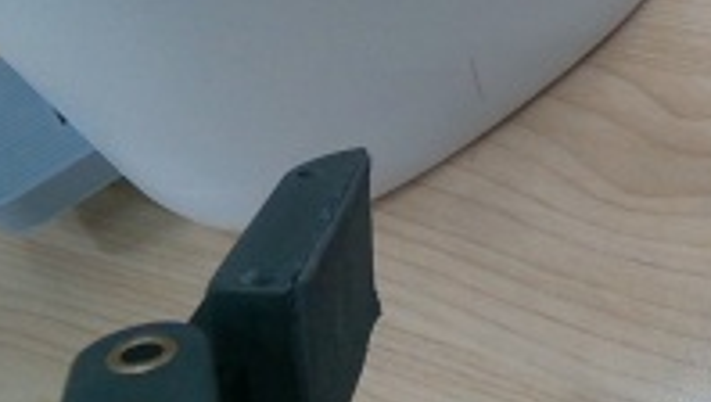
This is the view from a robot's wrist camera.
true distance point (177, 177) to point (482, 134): 2.8 inches.
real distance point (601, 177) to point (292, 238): 4.4 inches.
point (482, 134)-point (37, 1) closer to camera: Point (37, 1).
